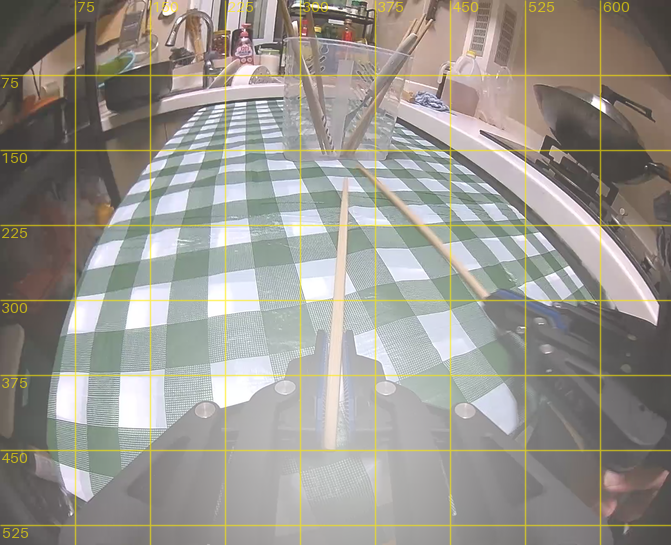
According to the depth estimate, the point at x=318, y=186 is 9.6 inches from the camera.
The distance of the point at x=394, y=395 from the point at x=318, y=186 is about 8.3 inches.
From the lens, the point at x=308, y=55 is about 7.9 inches away.
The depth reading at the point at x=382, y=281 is 6.5 inches.
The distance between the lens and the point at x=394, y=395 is 3.0 inches.
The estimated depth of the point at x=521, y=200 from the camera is 11.0 inches.
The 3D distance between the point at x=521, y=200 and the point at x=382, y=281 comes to 10.9 inches.
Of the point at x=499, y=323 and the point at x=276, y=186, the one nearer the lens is the point at x=499, y=323.
